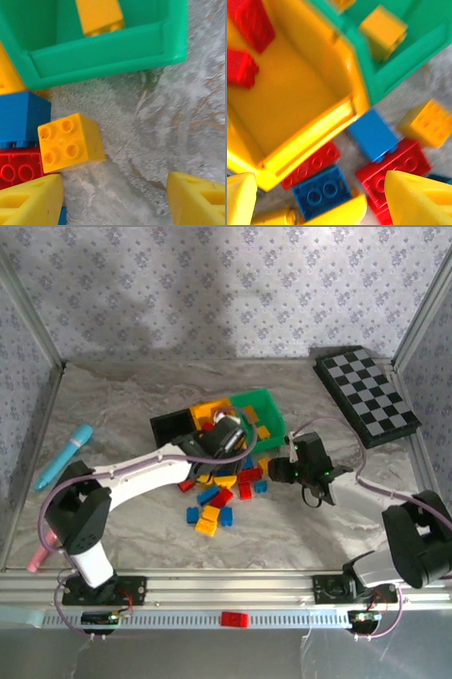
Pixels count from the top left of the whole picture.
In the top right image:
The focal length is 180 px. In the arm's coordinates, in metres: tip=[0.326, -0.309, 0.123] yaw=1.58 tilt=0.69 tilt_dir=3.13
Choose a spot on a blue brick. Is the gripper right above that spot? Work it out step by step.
Blue brick: pixel (321, 192)
Spot straight below the gripper: (318, 171)
Gap right in the picture ≈ 0.004 m
Gap up in the picture ≈ -0.019 m
Picture right, in the arm's axes = (cos(yaw), sin(yaw)) = (cos(1.58), sin(1.58)) = (-0.009, 1.000)
Picture up, in the arm's axes = (-sin(yaw), cos(yaw)) = (-1.000, -0.009)
Move = gap right × picture right + gap up × picture up = 0.004 × (-0.009, 1.000) + (-0.019) × (-1.000, -0.009) = (0.019, 0.004) m
Target = tip + move = (0.326, -0.309) + (0.019, 0.004) = (0.345, -0.305) m
Distance to move = √(0.019² + 0.004²) = 0.019 m
Lined up (within 0.02 m)? 0.019 < 0.02, so yes
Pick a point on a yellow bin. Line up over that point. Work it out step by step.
Yellow bin: pixel (281, 107)
Spot straight below the gripper: (318, 171)
Gap right in the picture ≈ -0.038 m
Gap up in the picture ≈ 0.065 m
Picture right, in the arm's axes = (cos(yaw), sin(yaw)) = (cos(1.58), sin(1.58)) = (-0.009, 1.000)
Picture up, in the arm's axes = (-sin(yaw), cos(yaw)) = (-1.000, -0.009)
Move = gap right × picture right + gap up × picture up = -0.038 × (-0.009, 1.000) + 0.065 × (-1.000, -0.009) = (-0.065, -0.039) m
Target = tip + move = (0.326, -0.309) + (-0.065, -0.039) = (0.261, -0.348) m
Distance to move = √((-0.065)² + (-0.039)²) = 0.076 m
Lined up before the move (within 0.02 m)? 0.076 ≥ 0.02, so no
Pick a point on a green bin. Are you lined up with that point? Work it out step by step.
Green bin: pixel (408, 65)
Spot straight below the gripper: (318, 171)
Gap right in the picture ≈ 0.087 m
Gap up in the picture ≈ 0.097 m
Picture right, in the arm's axes = (cos(yaw), sin(yaw)) = (cos(1.58), sin(1.58)) = (-0.009, 1.000)
Picture up, in the arm's axes = (-sin(yaw), cos(yaw)) = (-1.000, -0.009)
Move = gap right × picture right + gap up × picture up = 0.087 × (-0.009, 1.000) + 0.097 × (-1.000, -0.009) = (-0.098, 0.086) m
Target = tip + move = (0.326, -0.309) + (-0.098, 0.086) = (0.228, -0.223) m
Distance to move = √((-0.098)² + 0.086²) = 0.130 m
Lined up (within 0.02 m)? 0.130 ≥ 0.02, so no
